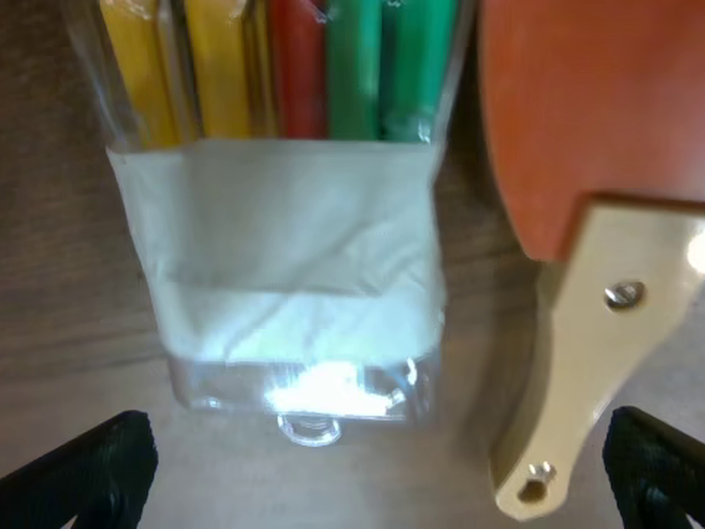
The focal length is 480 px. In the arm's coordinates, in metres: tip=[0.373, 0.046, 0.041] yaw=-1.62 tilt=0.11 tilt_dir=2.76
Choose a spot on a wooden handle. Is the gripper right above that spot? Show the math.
Wooden handle: at (614, 296)
Going straight down, the gripper lands at: (382, 374)
Offset right in the picture ≈ 0.058 m
Offset up in the picture ≈ 0.011 m
Picture right, in the arm's axes = (cos(yaw), sin(yaw)) = (cos(-1.62), sin(-1.62)) = (-0.049, -0.999)
Picture up, in the arm's axes = (-sin(yaw), cos(yaw)) = (0.999, -0.049)
Move = offset right · picture right + offset up · picture up = 0.058 · (-0.049, -0.999) + 0.011 · (0.999, -0.049) = (0.008, -0.058) m
Target = tip + move = (0.373, 0.046) + (0.008, -0.058) = (0.381, -0.012) m
Distance to move = √(0.008² + (-0.058)²) = 0.059 m
Lined up (within 0.02 m)? 0.059 ≥ 0.02, so no
